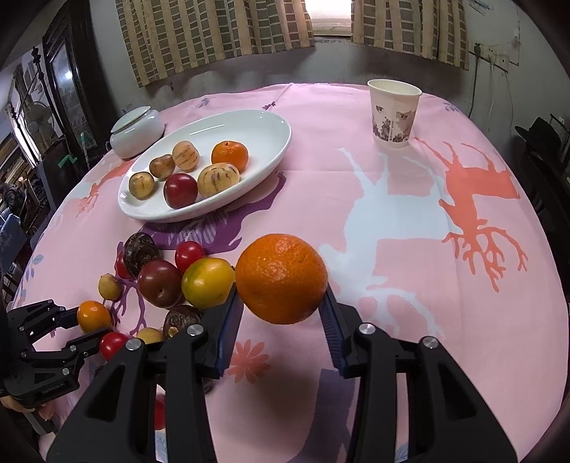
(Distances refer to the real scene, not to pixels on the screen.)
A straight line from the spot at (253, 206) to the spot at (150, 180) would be 0.16m long.
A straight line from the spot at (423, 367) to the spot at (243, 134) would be 0.35m long.
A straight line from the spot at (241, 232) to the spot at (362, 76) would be 0.90m long.
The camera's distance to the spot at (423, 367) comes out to 0.05m.
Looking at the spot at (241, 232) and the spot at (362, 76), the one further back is the spot at (362, 76).
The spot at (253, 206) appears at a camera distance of 0.22m.
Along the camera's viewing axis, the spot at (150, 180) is 0.25m out.
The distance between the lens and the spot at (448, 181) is 0.19m.
